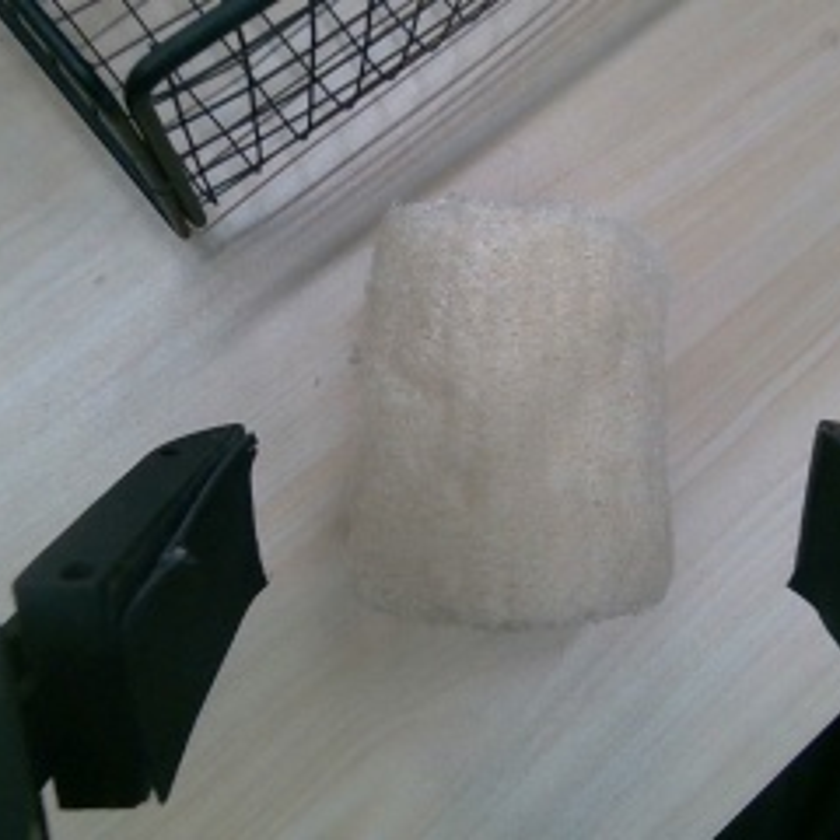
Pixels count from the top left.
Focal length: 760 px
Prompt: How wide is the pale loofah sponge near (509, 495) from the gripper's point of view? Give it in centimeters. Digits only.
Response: 5.6

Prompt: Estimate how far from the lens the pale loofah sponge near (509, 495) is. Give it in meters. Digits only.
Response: 0.130

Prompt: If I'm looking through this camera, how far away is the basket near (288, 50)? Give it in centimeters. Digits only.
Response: 18.3

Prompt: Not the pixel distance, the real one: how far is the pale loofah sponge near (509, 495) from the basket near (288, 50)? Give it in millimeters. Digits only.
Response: 125

